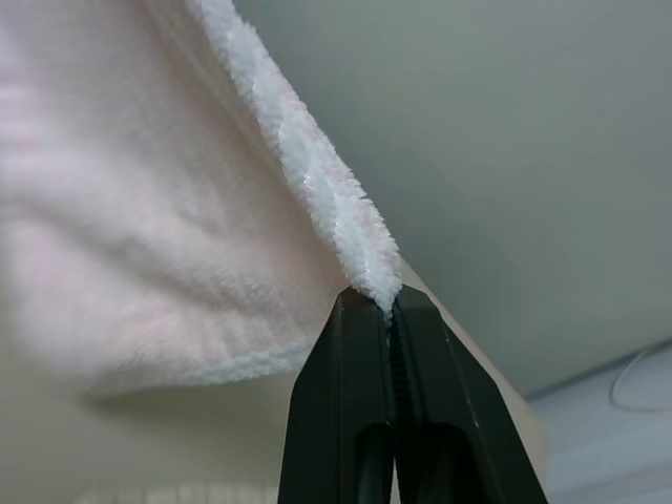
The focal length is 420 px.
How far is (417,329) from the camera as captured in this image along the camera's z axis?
7.3 cm

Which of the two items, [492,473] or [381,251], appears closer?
[492,473]

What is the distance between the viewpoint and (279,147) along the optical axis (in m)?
0.084

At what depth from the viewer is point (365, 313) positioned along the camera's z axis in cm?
7.5

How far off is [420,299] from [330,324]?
0.063ft

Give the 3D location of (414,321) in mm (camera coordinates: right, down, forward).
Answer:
(15, 13, 75)

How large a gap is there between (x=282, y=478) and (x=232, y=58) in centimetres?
7.8

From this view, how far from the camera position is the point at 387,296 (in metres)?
0.081

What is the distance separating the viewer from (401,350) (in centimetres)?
7.1

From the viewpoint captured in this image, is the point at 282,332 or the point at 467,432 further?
the point at 282,332

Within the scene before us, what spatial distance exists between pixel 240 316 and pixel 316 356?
0.065 metres

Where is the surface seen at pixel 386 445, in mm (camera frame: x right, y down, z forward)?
(8, 28, 60)

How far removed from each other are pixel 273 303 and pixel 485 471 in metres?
0.077

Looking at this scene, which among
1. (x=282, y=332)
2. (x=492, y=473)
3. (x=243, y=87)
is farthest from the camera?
(x=282, y=332)

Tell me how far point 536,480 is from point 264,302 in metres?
0.084

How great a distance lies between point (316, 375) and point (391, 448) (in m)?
0.016

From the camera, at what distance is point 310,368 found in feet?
0.230

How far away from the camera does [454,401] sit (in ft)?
0.205

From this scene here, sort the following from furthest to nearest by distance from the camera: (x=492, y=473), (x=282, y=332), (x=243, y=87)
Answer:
(x=282, y=332) > (x=243, y=87) > (x=492, y=473)

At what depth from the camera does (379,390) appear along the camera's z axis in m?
0.063

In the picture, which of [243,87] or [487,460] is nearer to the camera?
[487,460]

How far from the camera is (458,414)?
61mm

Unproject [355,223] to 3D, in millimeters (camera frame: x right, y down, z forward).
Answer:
(5, -6, 88)
